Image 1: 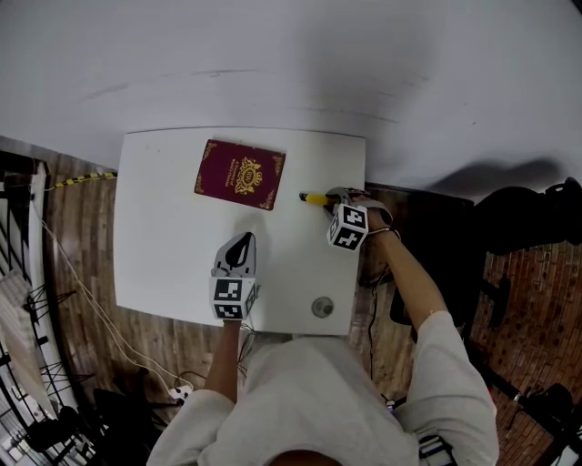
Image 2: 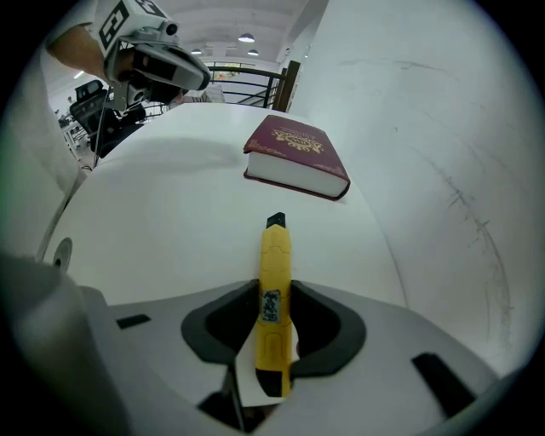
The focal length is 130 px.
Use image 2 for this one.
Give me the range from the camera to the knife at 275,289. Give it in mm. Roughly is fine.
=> 103 mm
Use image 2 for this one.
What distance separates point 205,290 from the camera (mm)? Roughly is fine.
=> 98 mm
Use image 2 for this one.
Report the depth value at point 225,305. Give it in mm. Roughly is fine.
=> 61 mm
